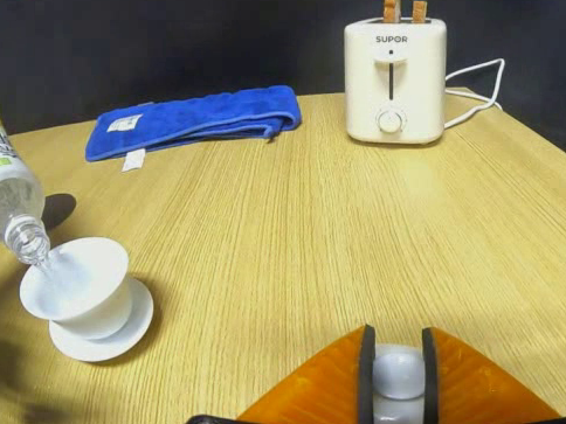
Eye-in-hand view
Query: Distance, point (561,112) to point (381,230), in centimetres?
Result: They're about 59.7 cm apart.
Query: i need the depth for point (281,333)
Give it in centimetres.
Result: Close to 23.6 cm.
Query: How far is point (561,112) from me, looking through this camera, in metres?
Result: It's roughly 0.583 m from the lens.
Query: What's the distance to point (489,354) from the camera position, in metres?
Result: Around 0.186 m.
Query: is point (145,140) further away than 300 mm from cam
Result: yes
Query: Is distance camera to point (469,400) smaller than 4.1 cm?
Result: no
